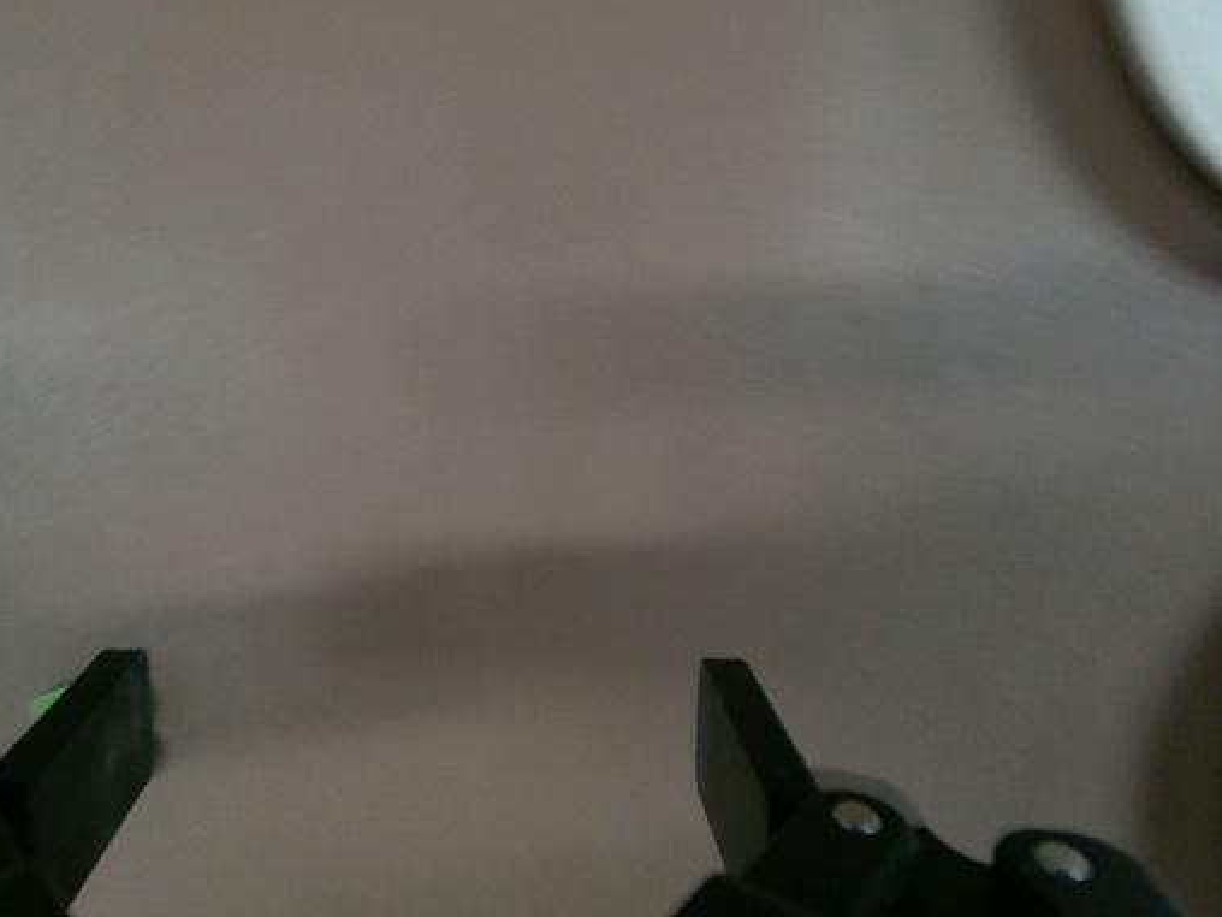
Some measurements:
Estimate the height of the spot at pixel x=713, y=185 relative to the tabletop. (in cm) 0.0
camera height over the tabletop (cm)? 24.4
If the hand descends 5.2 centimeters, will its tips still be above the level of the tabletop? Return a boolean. true
